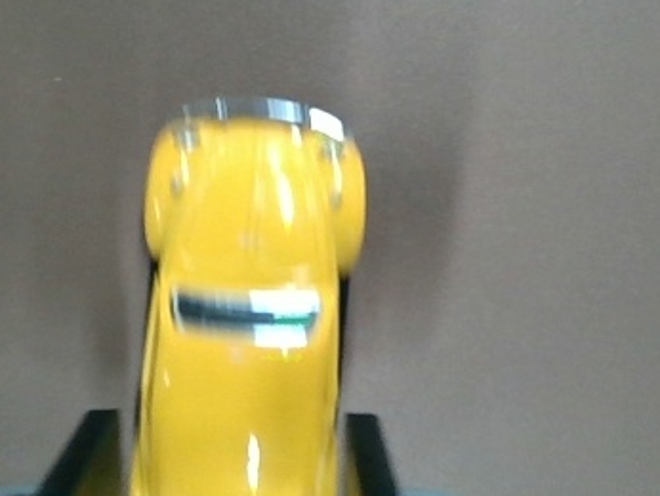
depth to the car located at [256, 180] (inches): 5.3
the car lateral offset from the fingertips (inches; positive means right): 0.2
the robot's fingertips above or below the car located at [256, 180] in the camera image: below
